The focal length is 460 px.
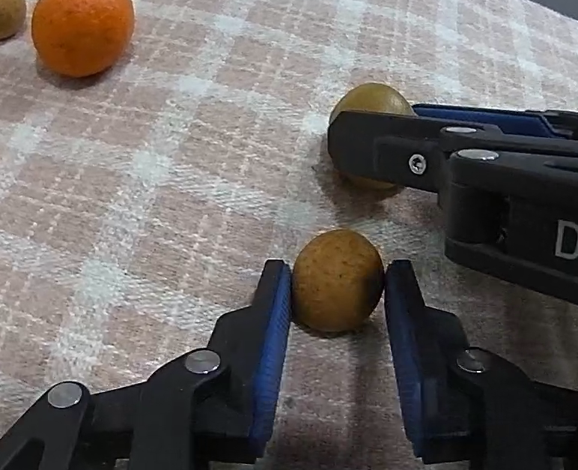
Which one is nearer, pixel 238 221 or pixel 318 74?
pixel 238 221

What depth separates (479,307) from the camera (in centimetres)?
13.5

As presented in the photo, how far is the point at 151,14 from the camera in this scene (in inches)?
6.67

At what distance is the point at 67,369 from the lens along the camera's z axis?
105 millimetres

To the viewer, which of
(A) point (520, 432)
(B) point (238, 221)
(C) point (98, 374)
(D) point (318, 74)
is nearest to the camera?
(A) point (520, 432)

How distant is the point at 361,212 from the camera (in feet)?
0.476

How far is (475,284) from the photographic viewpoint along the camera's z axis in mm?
139

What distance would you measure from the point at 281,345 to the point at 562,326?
0.099 meters

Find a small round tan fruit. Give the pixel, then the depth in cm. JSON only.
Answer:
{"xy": [337, 280], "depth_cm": 11.5}

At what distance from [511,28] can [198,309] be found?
21.9cm

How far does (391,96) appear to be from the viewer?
0.136 metres

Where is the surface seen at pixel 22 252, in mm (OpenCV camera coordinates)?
(-76, 8, 116)

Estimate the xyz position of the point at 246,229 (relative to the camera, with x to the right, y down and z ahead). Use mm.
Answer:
(-12, -1, 135)

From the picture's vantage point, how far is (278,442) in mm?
107

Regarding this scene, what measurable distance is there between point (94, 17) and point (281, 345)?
0.118 m

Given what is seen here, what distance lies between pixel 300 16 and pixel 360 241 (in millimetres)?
115

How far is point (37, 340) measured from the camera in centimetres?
10.6

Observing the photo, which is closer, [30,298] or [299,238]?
[30,298]
